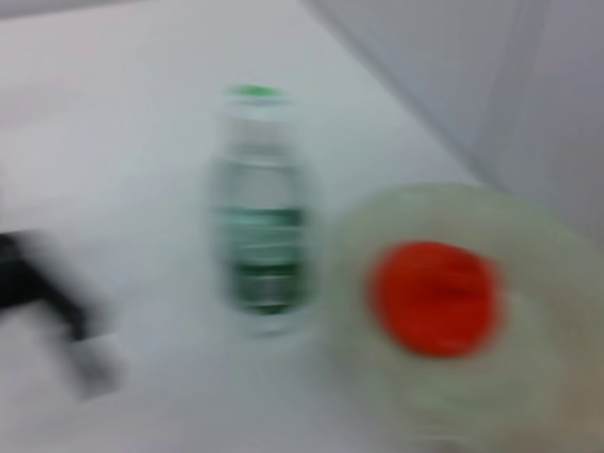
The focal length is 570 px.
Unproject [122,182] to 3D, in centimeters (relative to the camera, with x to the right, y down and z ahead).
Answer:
(-15.6, -3.8, 48.1)

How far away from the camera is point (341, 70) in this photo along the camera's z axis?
623 millimetres

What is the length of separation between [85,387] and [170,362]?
2.07 inches

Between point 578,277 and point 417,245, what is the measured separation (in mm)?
115

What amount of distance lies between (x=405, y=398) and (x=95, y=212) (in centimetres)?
27.5

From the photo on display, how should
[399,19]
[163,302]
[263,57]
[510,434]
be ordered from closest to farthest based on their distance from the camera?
[510,434] < [163,302] < [399,19] < [263,57]

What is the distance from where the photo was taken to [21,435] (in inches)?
13.34

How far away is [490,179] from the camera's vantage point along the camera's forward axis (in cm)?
48.4

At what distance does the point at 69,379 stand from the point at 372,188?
281 mm

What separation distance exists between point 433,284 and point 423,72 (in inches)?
8.98

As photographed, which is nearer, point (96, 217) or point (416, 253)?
point (416, 253)

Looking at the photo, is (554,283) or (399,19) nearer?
(554,283)

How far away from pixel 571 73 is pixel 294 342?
0.256 m

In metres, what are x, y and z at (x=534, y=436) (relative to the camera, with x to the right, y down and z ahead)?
(0.141, 0.130, 0.360)

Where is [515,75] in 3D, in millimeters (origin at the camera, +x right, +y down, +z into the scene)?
(151, -112, 420)

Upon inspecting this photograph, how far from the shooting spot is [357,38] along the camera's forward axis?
1.910 feet

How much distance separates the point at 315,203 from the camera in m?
0.485

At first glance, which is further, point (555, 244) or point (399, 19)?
point (399, 19)

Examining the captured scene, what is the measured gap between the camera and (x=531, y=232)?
16.70 inches

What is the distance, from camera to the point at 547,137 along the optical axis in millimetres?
415

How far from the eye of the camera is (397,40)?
1.726 feet

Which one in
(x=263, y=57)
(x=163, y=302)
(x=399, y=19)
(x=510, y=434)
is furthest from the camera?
(x=263, y=57)

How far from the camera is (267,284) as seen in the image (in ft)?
1.181
